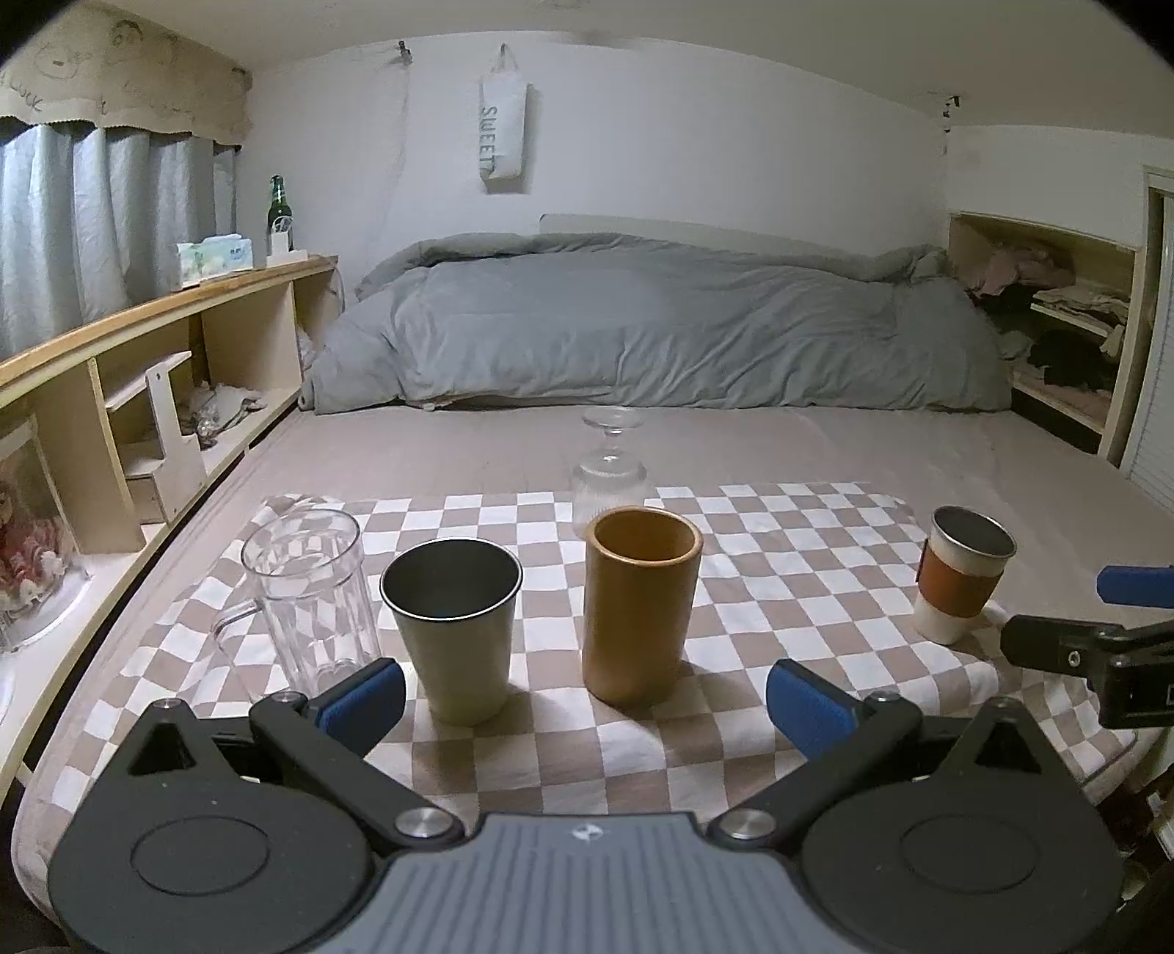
the brown wooden cup seen at (x=640, y=602) vs the bottle farther: The bottle
the brown wooden cup seen at (x=640, y=602) length: 13.7 centimeters
distance camera to the grey duvet: 113.9 centimeters
nearer the camera, the orange sleeve or the checkered cloth: The orange sleeve
